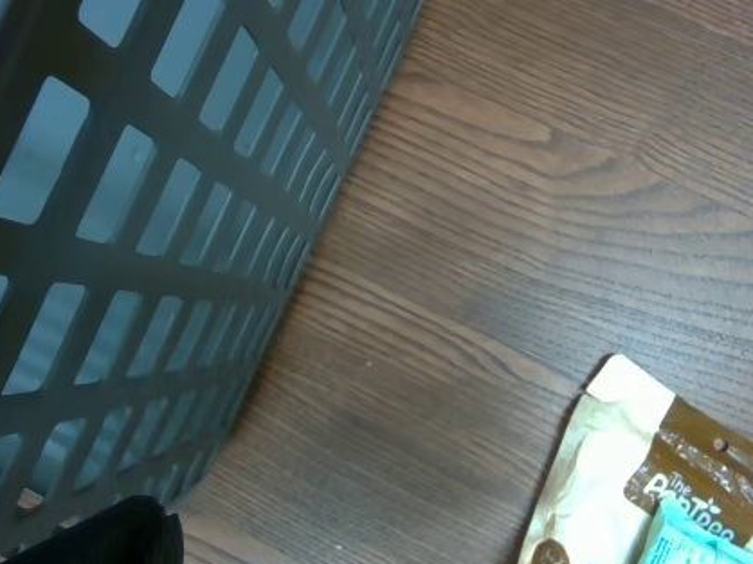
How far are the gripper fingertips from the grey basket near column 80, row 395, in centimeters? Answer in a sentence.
Measured from the fingertips, the grey basket is 12 cm away.
